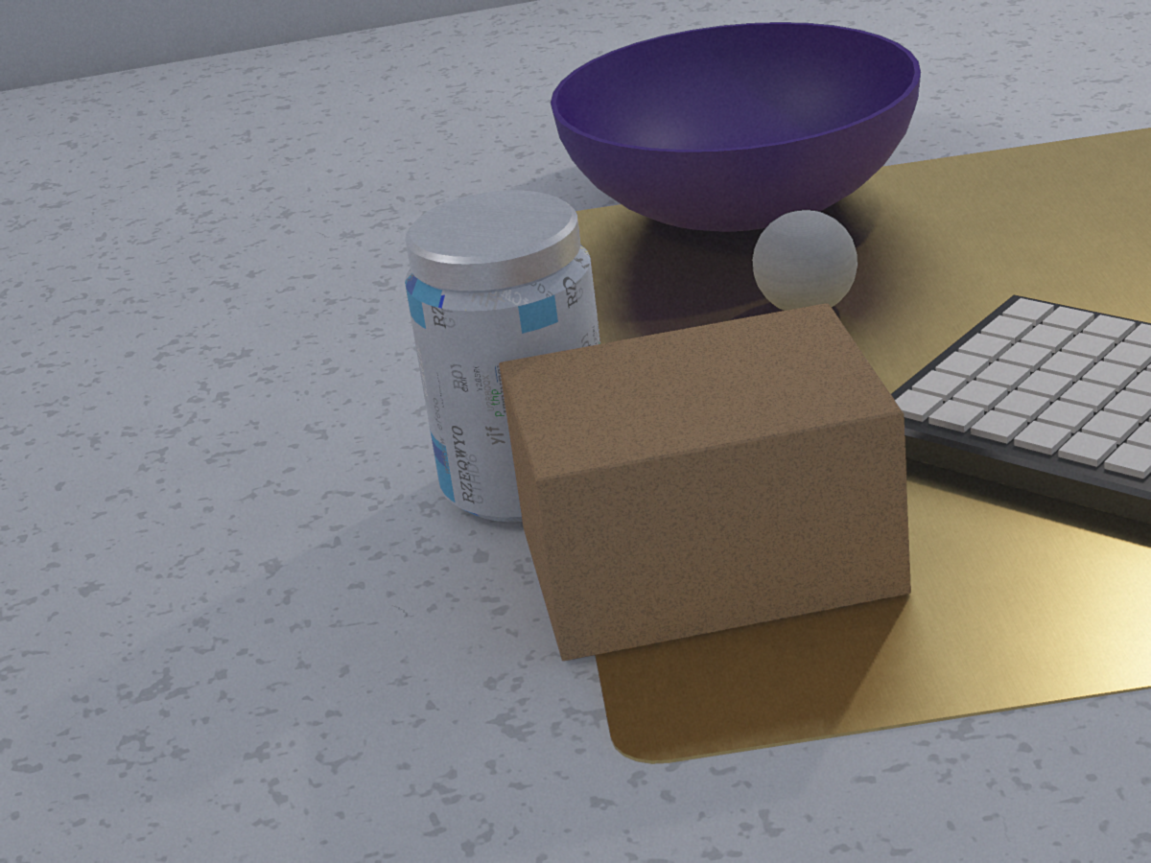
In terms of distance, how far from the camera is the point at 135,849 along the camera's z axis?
0.661m

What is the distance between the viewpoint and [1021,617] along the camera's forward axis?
0.715 metres

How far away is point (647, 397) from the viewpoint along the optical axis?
72.9 centimetres

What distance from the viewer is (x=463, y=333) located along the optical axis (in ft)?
2.514

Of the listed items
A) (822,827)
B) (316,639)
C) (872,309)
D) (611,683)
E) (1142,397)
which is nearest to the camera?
(822,827)

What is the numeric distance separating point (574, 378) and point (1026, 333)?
9.10 inches

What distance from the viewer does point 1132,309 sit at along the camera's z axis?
0.911 meters

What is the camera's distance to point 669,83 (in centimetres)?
112.4

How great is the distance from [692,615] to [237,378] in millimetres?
322

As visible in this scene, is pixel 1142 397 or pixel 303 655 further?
pixel 1142 397

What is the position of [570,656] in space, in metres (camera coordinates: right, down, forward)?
(-0.002, 0.080, 0.722)

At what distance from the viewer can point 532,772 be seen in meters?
0.673

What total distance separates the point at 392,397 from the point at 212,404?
0.086 metres

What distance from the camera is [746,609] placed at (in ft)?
2.380

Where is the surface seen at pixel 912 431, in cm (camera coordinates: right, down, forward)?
(13.5, 0.0, 81.1)

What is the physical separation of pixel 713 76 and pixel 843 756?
0.556m
